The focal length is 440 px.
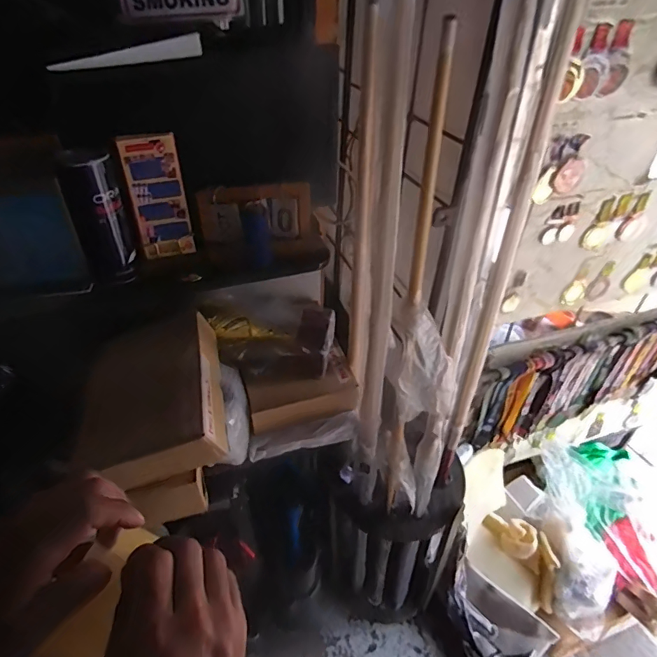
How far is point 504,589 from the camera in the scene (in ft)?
4.223

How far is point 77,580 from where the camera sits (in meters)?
0.265

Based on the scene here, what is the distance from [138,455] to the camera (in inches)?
23.36

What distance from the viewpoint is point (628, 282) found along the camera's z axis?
44.57 inches

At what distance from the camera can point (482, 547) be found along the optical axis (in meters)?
1.307

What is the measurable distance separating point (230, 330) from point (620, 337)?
100.3 centimetres

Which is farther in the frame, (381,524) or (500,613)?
(500,613)

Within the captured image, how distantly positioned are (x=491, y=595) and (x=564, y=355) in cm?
65.2

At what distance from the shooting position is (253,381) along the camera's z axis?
82.1cm

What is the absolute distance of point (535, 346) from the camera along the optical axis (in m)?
1.175

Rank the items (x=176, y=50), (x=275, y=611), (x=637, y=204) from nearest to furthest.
(x=176, y=50) → (x=637, y=204) → (x=275, y=611)

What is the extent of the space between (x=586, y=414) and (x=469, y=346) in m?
0.899

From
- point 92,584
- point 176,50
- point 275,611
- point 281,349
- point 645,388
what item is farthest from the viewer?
point 645,388

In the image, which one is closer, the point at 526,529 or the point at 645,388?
the point at 526,529

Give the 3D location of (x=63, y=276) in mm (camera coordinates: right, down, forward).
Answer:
(-433, -85, 682)

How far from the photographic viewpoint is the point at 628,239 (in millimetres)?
1036

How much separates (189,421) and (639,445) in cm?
251.2

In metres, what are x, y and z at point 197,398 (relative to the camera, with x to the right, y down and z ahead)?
(-0.191, 0.100, 0.622)

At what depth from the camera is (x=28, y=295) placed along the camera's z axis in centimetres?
66.8

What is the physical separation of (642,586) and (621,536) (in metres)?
0.130

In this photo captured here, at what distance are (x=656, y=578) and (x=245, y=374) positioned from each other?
4.025 ft

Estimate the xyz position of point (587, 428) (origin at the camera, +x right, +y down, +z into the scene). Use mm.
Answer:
(815, 316, 1517)

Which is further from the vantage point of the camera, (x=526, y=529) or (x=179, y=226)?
(x=526, y=529)
